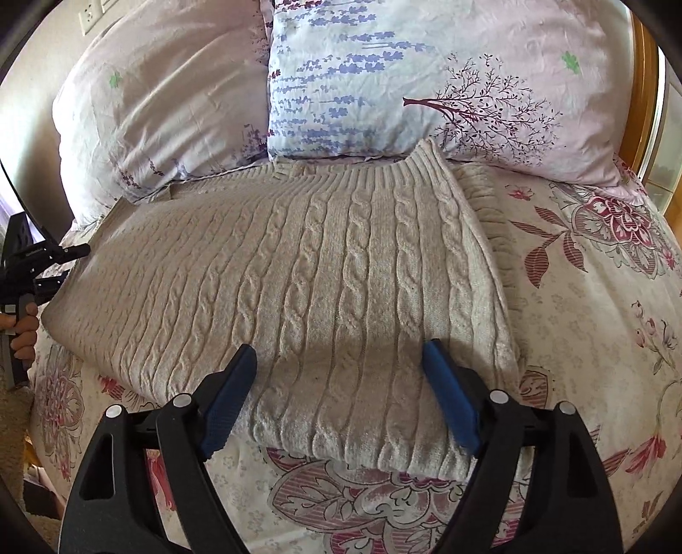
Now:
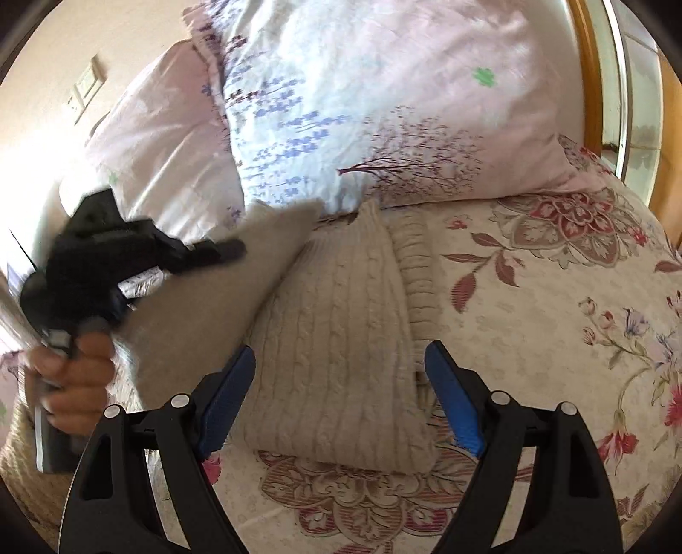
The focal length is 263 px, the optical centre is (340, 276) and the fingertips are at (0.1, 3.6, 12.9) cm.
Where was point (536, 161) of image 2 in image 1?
[597, 157]
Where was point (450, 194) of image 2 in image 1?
[517, 160]
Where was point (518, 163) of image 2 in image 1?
[584, 153]
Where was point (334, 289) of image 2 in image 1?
[396, 230]
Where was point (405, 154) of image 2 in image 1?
[485, 103]
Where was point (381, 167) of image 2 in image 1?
[455, 109]
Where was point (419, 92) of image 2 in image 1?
[510, 50]
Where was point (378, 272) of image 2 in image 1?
[455, 217]
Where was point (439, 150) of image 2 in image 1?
[520, 111]
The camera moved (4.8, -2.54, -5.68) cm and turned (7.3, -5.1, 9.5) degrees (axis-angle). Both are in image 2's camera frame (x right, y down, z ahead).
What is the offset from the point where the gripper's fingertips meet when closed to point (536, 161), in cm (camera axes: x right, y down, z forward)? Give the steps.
In image 1: (597, 157)
Lens distortion: too large to triangulate
Depth ~ 19.0 cm
Right of the camera ~ 19.8 cm
Down from the camera ~ -11.6 cm
Offset = (right, down, depth) - fingertips = (19.8, -11.6, 19.0) - (0.1, 3.6, 12.9) = (19.7, -15.2, 6.1) cm
Between the fingers? no
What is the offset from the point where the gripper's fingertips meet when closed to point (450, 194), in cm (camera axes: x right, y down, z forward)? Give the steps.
In image 1: (517, 160)
Lens distortion: too large to triangulate
Depth ~ 23.5 cm
Right of the camera ~ 10.9 cm
Down from the camera ~ -8.2 cm
Offset = (right, down, depth) - fingertips = (10.9, -8.2, 23.5) - (0.1, 3.6, 12.9) = (10.8, -11.8, 10.6) cm
Between the fingers? no
